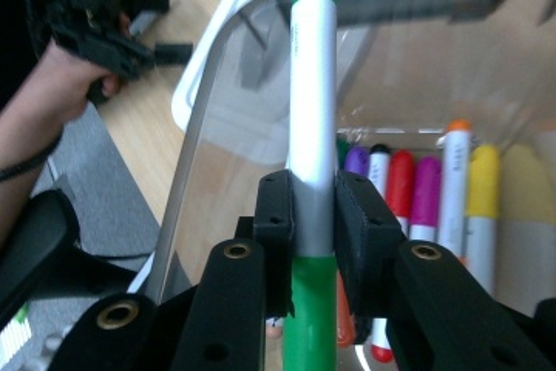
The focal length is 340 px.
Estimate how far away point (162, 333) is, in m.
0.06
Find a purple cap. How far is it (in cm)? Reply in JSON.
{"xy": [428, 170], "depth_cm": 22.0}
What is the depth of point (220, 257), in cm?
7.0
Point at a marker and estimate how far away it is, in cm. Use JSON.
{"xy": [485, 158], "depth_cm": 20.9}
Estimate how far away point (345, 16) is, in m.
0.17
